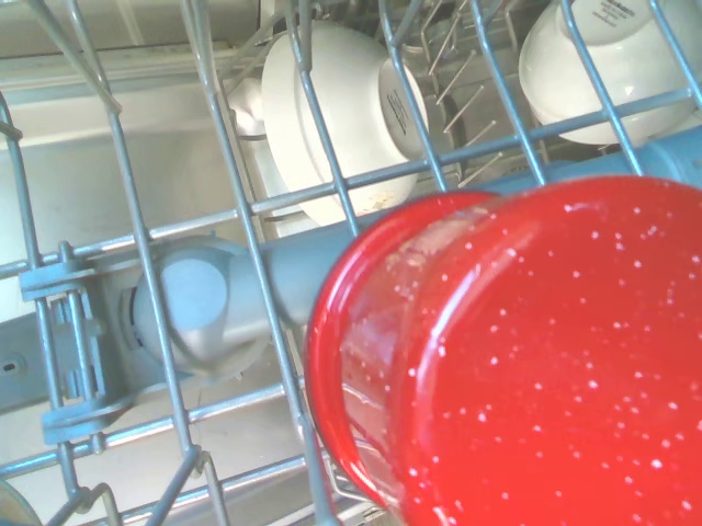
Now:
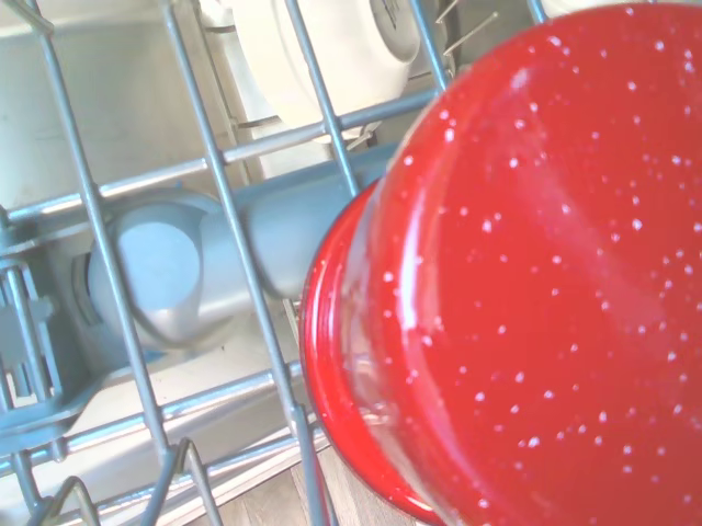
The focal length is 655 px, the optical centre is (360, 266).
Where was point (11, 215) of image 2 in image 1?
[75, 251]
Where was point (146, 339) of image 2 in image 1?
[178, 357]
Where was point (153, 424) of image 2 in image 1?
[179, 425]
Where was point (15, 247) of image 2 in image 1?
[78, 273]
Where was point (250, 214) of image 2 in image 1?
[271, 257]
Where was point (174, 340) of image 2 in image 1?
[202, 359]
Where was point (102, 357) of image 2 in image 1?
[139, 376]
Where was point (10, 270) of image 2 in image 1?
[71, 292]
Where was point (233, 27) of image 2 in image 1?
[264, 136]
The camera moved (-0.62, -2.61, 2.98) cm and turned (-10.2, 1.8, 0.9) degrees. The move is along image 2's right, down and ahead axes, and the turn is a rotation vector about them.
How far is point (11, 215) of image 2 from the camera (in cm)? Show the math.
Same point in image 1: (75, 251)
Lens distortion: small
Corrected for the turn = (75, 251) rotated by (10.2, -1.8, -0.9) degrees = (43, 136)
Parallax in y = 136 - 215 = -79 px
Pixels from centre = 136 - 266 = -130 px
Depth = (focal length · move down - pixels from centre · move ahead) / parallax = (655 · (-2.61) - (-130) · 2.98) / (-79) = (-1709.55 - (-387.4)) / (-79) = -1322.15 / (-79) = 16.7 cm
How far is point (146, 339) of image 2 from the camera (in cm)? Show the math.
Same point in image 1: (178, 357)
Lens distortion: small
Corrected for the turn = (178, 357) rotated by (10.2, -1.8, -0.9) degrees = (158, 243)
Parallax in y = 243 - 339 = -96 px
Pixels from centre = 243 - 266 = -23 px
Depth = (focal length · move down - pixels from centre · move ahead) / parallax = (655 · (-2.61) - (-23) · 2.98) / (-96) = (-1709.55 - (-68.54)) / (-96) = -1641.01 / (-96) = 17.1 cm
